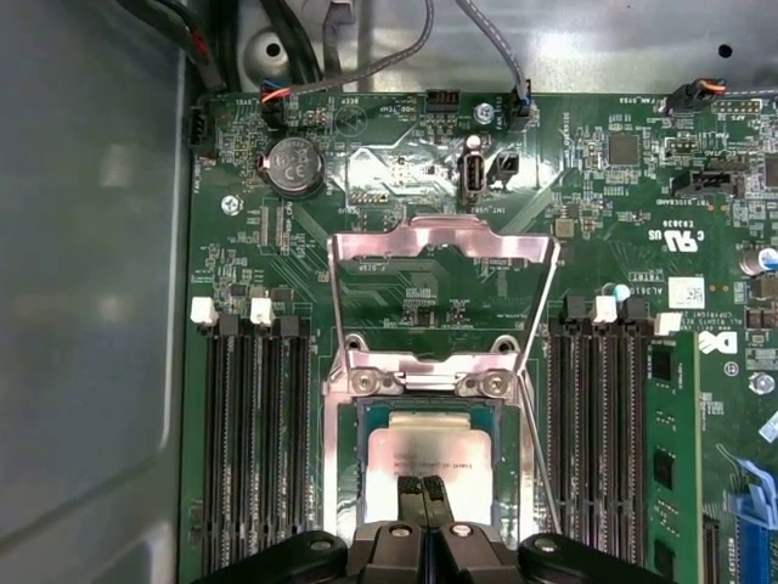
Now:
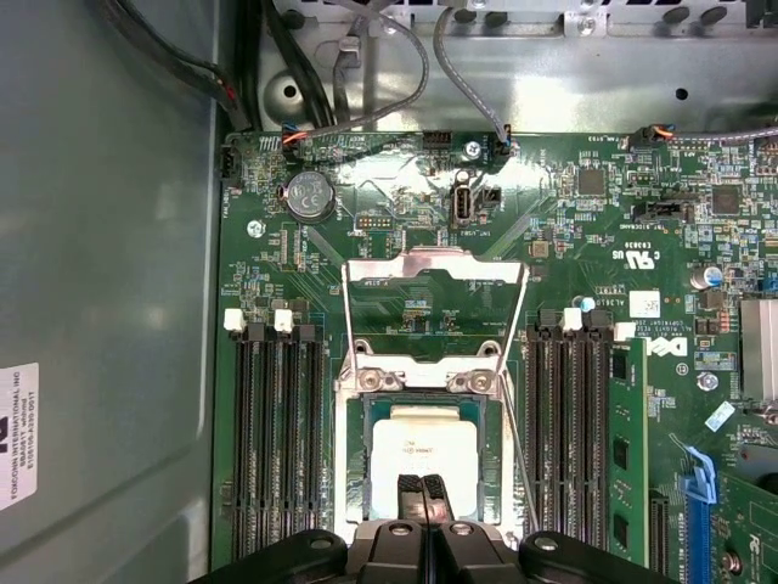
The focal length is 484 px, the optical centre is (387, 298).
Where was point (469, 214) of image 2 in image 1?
[481, 187]
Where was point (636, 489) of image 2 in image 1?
[686, 514]
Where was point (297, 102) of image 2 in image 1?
[281, 63]
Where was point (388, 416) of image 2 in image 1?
[386, 424]
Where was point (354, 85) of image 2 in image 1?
[347, 44]
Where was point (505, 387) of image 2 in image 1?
[523, 390]
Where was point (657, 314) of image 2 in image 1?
[701, 304]
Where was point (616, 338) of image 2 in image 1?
[658, 332]
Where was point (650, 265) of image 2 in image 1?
[693, 247]
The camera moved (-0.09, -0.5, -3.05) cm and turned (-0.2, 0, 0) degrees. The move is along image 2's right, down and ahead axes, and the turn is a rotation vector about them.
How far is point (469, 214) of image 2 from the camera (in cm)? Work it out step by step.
Match in image 1: (481, 187)
Lens distortion: small
With the camera's turn undone = (481, 187) rotated by (0.2, 0, 0) degrees = (481, 185)
Shift in y = 185 − 214 = -29 px
Pixels from centre = 185 − 298 = -113 px
Depth = (focal length × move down − pixels from centre × move ahead) / shift = (484 × (-0.5) − (-113) × (-3.05)) / (-29) = (-242 − 344.65) / (-29) = -586.65 / (-29) = 20.2 cm
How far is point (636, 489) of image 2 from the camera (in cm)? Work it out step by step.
Match in image 1: (686, 514)
Lens distortion: small
With the camera's turn undone = (686, 514) rotated by (0.2, 0, 0) degrees = (686, 512)
Shift in x = 686 − 636 = 50 px
Pixels from centre = 686 − 387 = 299 px
Depth = (focal length × move right − pixels from centre × move ahead) / shift = (484 × (-0.09) − 299 × (-3.05)) / 50 = (-43.56 − (-911.95)) / 50 = 868.39 / 50 = 17.4 cm
